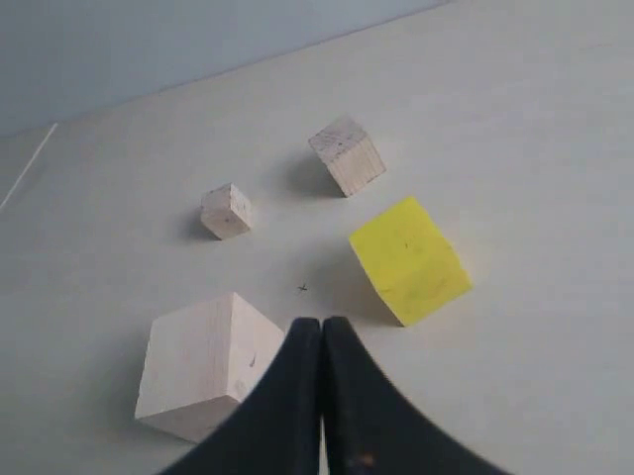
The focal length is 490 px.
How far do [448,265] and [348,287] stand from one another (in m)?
0.109

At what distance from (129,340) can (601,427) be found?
435 mm

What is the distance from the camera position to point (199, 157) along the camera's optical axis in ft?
2.182

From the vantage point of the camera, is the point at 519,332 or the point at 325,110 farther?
the point at 325,110

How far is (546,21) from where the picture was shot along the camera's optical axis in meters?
0.506

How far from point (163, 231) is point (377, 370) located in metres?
0.552

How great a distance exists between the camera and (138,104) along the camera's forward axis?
861 millimetres

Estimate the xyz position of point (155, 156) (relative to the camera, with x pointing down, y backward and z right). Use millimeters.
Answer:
(-93, -725, -236)

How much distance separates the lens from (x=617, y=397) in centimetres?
29.3

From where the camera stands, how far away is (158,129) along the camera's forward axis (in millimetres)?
773

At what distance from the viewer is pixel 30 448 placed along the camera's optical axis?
50.2cm

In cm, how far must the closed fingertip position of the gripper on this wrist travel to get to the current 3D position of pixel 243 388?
24.2

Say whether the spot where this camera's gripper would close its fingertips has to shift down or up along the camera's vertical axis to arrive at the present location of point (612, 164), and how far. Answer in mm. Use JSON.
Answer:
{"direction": "up", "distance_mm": 76}

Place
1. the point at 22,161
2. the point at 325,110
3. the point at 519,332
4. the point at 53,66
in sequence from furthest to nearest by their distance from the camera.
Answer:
the point at 22,161 > the point at 53,66 > the point at 325,110 > the point at 519,332

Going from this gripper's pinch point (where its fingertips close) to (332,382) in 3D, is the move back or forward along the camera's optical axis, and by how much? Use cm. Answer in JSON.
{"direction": "back", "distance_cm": 3.0}

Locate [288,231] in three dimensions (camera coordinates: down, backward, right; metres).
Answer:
(0.012, -0.504, -0.027)

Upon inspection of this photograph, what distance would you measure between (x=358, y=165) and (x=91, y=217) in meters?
0.434

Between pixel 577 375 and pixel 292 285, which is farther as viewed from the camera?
pixel 292 285

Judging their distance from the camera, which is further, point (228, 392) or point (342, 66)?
point (342, 66)

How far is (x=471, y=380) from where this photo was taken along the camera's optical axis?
0.337 meters

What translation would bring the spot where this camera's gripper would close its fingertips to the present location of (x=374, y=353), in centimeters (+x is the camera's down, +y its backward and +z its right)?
(7.1, -26.2, 4.5)

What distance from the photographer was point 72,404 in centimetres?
50.9

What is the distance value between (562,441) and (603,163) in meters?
0.213

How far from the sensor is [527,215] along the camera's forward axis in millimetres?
389

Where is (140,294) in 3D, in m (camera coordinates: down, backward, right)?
(0.086, -0.558, -0.199)

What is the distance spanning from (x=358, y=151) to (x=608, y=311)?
240mm

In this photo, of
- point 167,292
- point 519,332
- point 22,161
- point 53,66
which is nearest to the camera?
point 519,332
